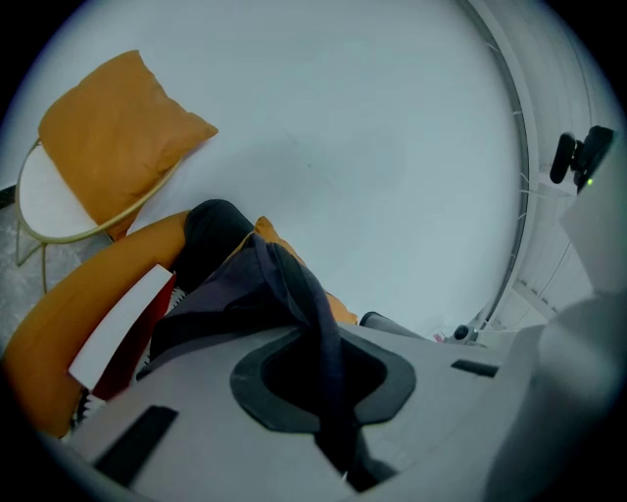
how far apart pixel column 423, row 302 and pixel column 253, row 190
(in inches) 52.6
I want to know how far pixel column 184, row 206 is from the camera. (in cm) 41.1
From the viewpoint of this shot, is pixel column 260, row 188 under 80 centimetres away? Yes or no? Yes.
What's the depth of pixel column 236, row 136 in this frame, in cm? 36.0
